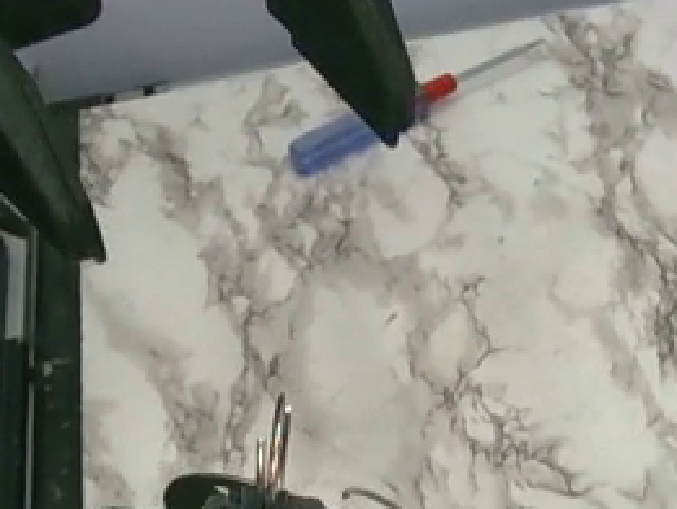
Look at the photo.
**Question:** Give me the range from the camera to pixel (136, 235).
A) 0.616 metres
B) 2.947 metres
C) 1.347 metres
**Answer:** A

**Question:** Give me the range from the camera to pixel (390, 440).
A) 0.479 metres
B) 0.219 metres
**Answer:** A

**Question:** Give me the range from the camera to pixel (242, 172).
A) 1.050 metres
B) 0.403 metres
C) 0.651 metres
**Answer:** C

